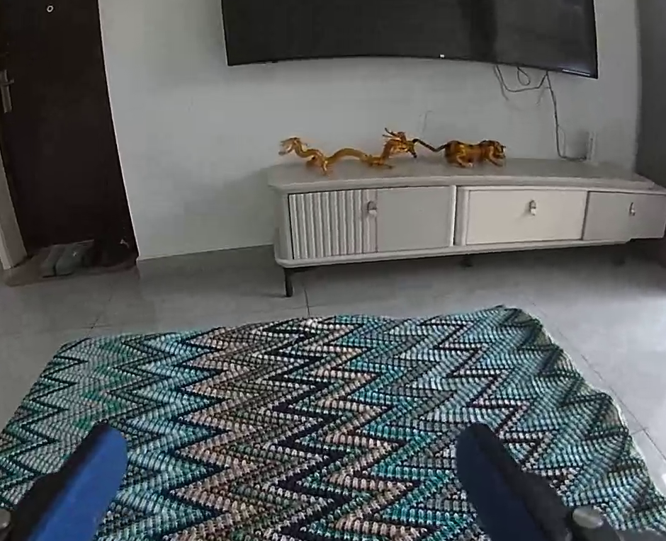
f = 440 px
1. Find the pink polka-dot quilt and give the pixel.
not visible
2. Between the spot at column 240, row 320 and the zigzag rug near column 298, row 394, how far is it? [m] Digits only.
1.06
